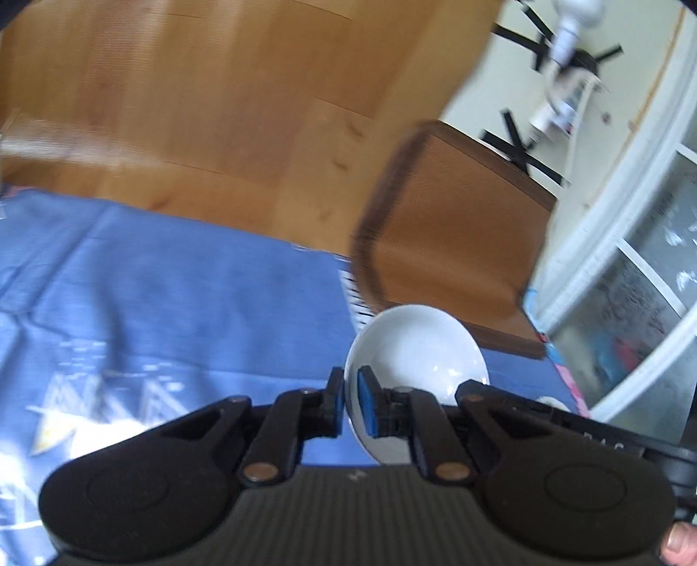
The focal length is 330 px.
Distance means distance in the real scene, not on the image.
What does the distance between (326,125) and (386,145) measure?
0.290 feet

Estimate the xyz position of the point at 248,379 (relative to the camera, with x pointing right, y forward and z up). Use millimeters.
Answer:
(-84, 239, -63)

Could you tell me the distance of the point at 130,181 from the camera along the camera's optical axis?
0.348m

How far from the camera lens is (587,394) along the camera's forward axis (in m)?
0.539

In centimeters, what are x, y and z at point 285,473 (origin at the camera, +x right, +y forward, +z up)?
(-1.5, 5.9, -3.6)

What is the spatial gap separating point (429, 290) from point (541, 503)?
0.430 m

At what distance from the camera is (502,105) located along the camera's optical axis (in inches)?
15.54

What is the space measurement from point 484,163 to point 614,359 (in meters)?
0.468

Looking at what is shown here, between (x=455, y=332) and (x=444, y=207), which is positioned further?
(x=444, y=207)

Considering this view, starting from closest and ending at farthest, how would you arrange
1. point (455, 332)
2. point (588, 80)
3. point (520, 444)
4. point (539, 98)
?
point (520, 444) → point (455, 332) → point (588, 80) → point (539, 98)

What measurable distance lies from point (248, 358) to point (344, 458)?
0.363 feet

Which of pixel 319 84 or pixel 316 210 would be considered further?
pixel 316 210

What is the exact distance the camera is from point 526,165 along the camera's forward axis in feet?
1.516

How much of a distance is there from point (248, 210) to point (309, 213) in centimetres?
8.9

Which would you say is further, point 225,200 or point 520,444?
point 225,200

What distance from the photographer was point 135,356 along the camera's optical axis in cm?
20.4

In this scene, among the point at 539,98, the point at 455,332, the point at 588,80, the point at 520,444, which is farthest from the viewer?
the point at 539,98

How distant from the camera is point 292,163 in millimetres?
416

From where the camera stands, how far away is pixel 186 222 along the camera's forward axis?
360mm

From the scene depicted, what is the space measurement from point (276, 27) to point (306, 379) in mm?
399

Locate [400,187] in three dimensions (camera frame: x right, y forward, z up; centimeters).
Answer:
(6.2, 43.9, 15.8)

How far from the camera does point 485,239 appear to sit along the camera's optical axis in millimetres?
509

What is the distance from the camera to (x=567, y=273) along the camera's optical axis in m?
0.613
